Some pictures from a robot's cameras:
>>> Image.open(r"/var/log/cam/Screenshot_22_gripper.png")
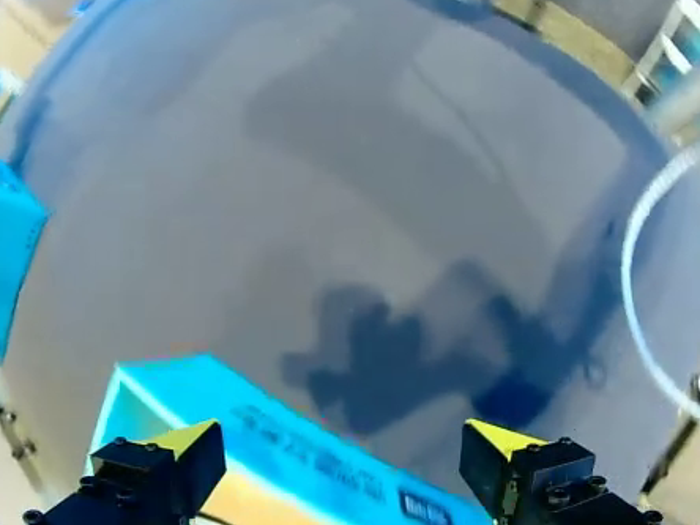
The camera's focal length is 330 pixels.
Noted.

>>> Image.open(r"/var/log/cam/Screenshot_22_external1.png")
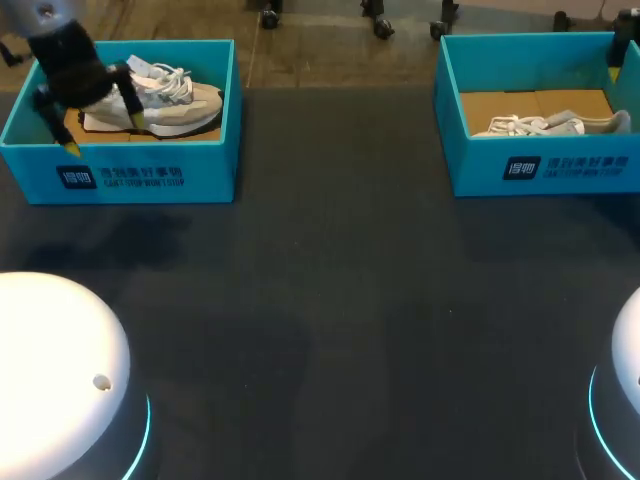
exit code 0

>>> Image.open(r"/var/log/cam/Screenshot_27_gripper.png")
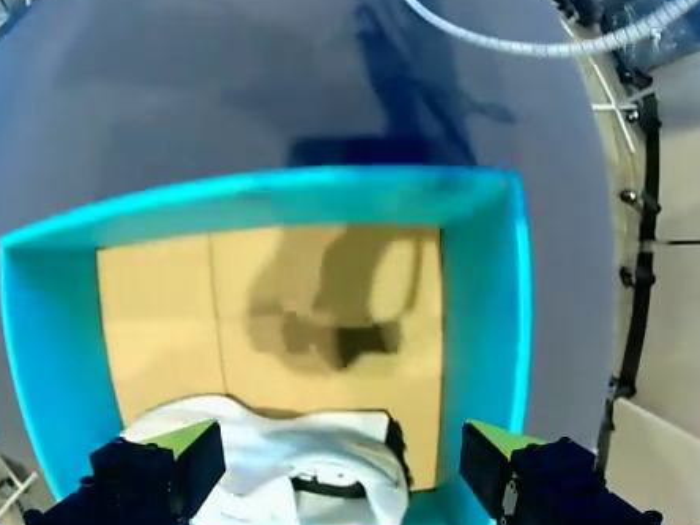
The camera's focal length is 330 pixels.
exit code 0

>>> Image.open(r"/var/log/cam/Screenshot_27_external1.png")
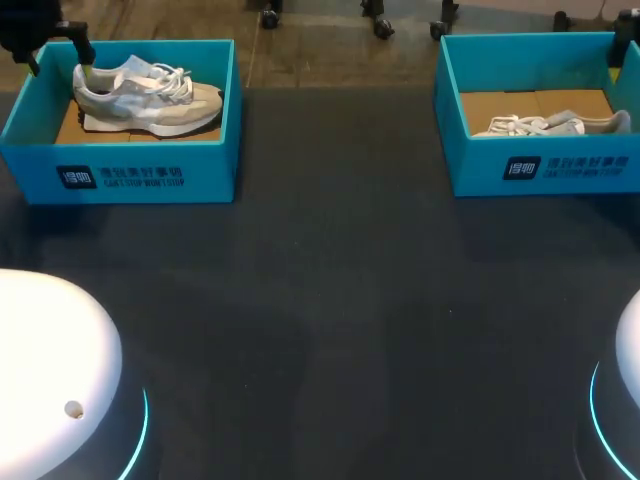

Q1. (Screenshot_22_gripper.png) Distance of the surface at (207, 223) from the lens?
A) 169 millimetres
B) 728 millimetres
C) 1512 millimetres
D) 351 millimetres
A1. D

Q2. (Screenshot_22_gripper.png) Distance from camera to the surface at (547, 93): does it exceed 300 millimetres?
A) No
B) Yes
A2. B

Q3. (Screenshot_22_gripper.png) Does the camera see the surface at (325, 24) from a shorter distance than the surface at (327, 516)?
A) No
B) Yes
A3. A

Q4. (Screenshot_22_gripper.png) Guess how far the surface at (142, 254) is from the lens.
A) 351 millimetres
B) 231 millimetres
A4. A

